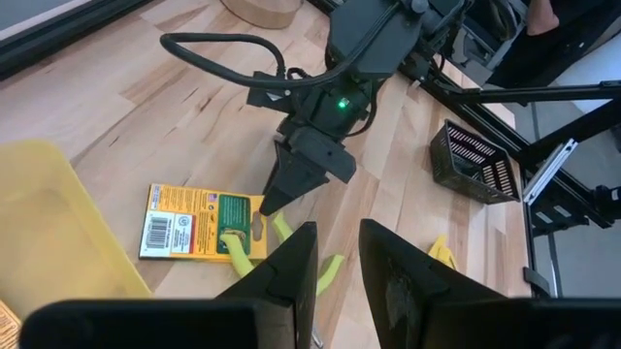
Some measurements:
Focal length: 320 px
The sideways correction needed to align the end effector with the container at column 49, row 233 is 22.8 cm left.
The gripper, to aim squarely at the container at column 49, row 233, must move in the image down.
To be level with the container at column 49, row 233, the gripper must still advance 12.8 cm.
